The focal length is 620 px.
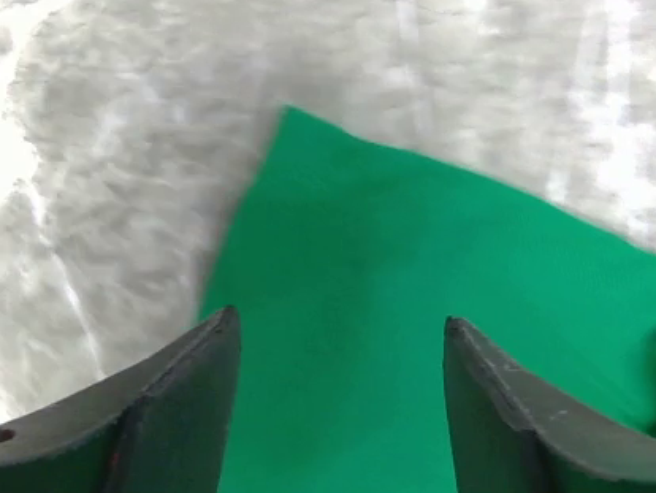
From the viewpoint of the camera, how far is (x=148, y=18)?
19.0 centimetres

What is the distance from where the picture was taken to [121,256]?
0.197 metres

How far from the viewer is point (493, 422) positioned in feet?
0.298

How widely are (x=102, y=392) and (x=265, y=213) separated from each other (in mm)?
121

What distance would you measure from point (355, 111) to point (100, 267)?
0.099m

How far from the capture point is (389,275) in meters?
0.230

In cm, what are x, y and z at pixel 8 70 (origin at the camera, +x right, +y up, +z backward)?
(-9.0, 5.0, -18.0)

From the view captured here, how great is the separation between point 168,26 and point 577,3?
0.161 metres

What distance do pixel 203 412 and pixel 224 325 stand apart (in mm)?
24

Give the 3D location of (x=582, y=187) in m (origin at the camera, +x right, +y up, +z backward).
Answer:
(0.109, 0.025, -0.259)

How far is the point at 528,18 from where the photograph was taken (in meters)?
0.237

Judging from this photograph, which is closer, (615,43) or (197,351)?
(197,351)

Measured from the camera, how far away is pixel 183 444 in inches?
4.17

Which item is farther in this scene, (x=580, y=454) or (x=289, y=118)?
(x=289, y=118)

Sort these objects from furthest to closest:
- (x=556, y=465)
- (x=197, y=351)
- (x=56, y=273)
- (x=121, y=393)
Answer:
(x=56, y=273)
(x=197, y=351)
(x=121, y=393)
(x=556, y=465)

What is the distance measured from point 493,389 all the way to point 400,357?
14.2cm

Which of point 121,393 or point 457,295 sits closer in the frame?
point 121,393

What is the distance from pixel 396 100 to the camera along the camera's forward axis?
0.732ft

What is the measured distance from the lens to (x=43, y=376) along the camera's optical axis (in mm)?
194

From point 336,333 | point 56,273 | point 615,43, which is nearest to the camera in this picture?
point 56,273

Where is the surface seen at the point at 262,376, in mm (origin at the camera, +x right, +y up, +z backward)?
(-23, -45, -218)

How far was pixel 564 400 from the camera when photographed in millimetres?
91

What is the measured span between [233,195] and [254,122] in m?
0.025
